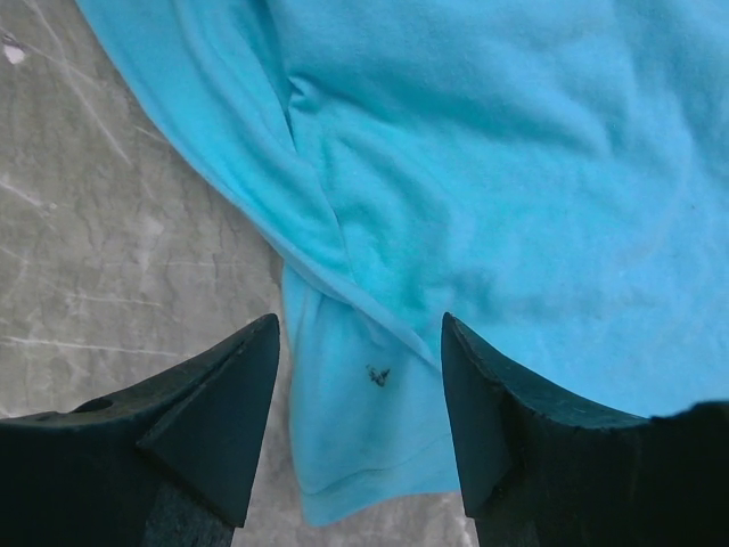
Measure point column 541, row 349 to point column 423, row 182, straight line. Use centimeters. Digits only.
10

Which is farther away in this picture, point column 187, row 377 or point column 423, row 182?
point column 423, row 182

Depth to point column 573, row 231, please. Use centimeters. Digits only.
21

